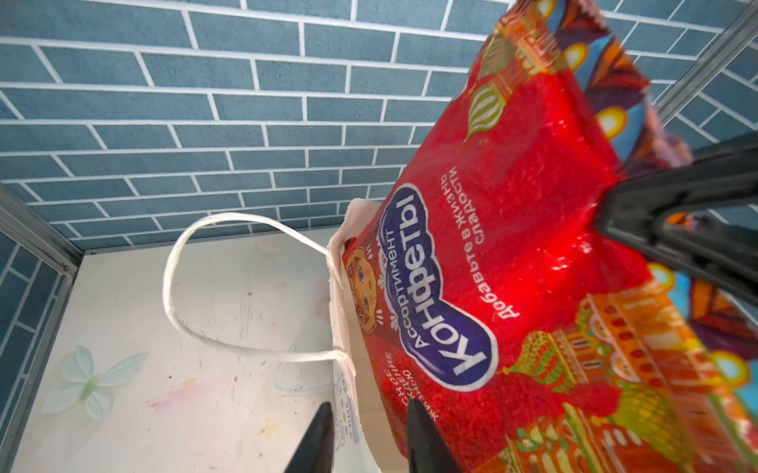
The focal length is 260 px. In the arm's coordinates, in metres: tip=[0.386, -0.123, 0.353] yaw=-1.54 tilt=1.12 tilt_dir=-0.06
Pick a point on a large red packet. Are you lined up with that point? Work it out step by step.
Large red packet: at (522, 324)
Going straight down, the gripper lands at: (323, 457)
Offset right in the picture ≈ 0.064 m
Offset up in the picture ≈ 0.029 m
Picture right, in the arm's axes = (cos(yaw), sin(yaw)) = (cos(-1.54), sin(-1.54)) = (0.031, -1.000)
Picture up, in the arm's axes = (-sin(yaw), cos(yaw)) = (1.000, 0.031)
Move = offset right * picture right + offset up * picture up = 0.064 * (0.031, -1.000) + 0.029 * (1.000, 0.031) = (0.031, -0.063) m
Goal = tip + move = (0.386, -0.123) + (0.031, -0.063) = (0.417, -0.186) m
Distance to move = sqrt(0.031^2 + (-0.063)^2) = 0.070 m
Lined up (within 0.02 m)? 0.070 >= 0.02, so no
